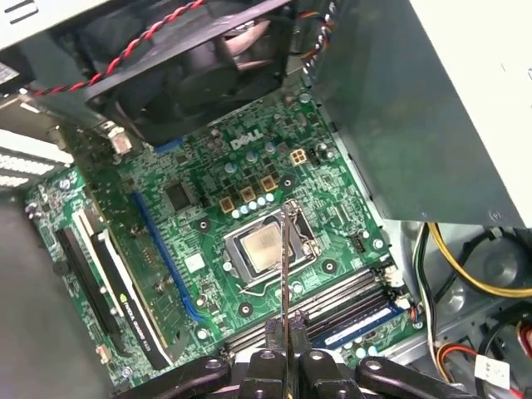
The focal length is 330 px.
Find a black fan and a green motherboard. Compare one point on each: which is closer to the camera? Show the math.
Black fan: at (209, 64), depth ≈ 15.2 cm
Green motherboard: at (187, 216), depth ≈ 26.4 cm
Depths: 15.2 < 26.4
Closer to the camera: black fan
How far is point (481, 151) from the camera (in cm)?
12.9
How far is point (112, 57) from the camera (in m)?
0.13
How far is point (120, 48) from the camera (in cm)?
12.5
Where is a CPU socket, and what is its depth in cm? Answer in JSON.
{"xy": [253, 247], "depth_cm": 25.8}
